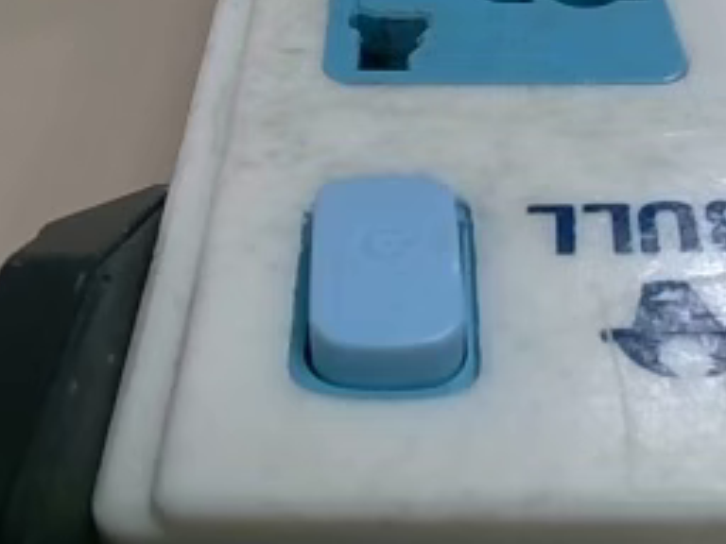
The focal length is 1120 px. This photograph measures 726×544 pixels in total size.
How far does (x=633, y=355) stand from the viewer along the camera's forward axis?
0.07 m

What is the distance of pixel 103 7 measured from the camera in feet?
0.57

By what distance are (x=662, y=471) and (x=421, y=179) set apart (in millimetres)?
26

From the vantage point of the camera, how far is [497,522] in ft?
0.22

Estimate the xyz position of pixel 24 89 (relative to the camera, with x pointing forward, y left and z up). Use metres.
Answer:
(0.161, 0.049, 0.027)

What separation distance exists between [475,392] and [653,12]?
0.157 feet

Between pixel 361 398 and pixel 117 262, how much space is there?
21 mm

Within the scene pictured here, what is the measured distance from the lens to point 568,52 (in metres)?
0.10

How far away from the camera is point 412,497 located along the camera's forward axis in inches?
2.66

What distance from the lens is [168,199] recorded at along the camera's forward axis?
0.283ft

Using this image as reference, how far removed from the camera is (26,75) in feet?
0.54

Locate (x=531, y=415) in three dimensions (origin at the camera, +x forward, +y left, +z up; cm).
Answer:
(7.1, -1.1, -0.9)

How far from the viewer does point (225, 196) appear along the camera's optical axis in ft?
0.28

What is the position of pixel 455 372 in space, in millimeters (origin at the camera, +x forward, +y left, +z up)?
(73, -6, -6)

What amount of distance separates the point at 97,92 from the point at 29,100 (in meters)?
0.01

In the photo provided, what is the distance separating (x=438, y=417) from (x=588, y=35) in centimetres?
4.4

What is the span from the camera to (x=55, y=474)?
0.07m
